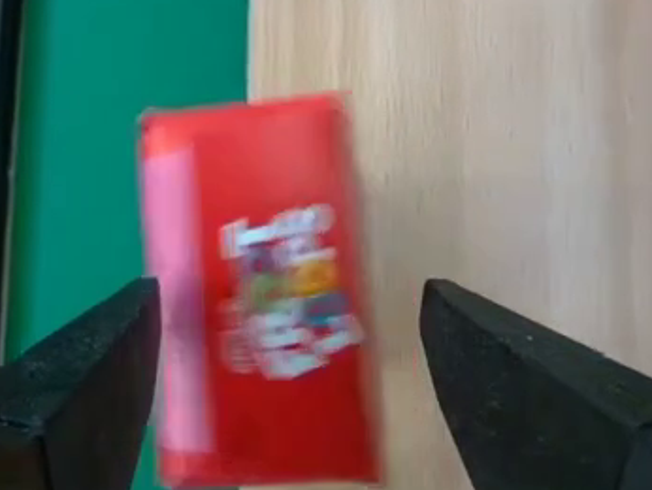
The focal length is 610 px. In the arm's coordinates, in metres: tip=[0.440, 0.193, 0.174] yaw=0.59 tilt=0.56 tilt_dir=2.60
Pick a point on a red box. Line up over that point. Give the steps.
Red box: at (260, 287)
Going straight down, the gripper lands at: (293, 304)
Error right in the image ≈ -0.005 m
Error up in the image ≈ 0.003 m
Image right, in the arm's axes = (cos(yaw), sin(yaw)) = (cos(0.59), sin(0.59)) = (0.831, 0.556)
Image up, in the arm's axes = (-sin(yaw), cos(yaw)) = (-0.556, 0.831)
Move = error right × image right + error up × image up = -0.005 × (0.831, 0.556) + 0.003 × (-0.556, 0.831) = (-0.006, 0.000) m
Target = tip + move = (0.440, 0.193) + (-0.006, 0.000) = (0.434, 0.193) m
Length of the move = √((-0.006)² + 0.000²) = 0.006 m
Lined up to begin with (within 0.02 m)? 0.006 < 0.02, so yes
